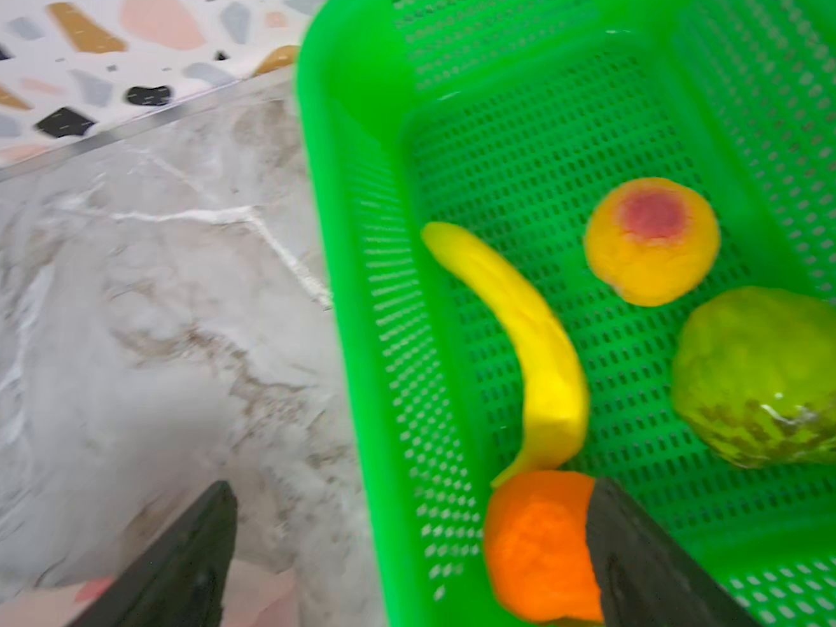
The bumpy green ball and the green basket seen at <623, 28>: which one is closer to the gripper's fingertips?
The bumpy green ball.
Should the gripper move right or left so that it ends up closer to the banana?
Right.
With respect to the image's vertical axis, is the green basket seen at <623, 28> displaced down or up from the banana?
Up.
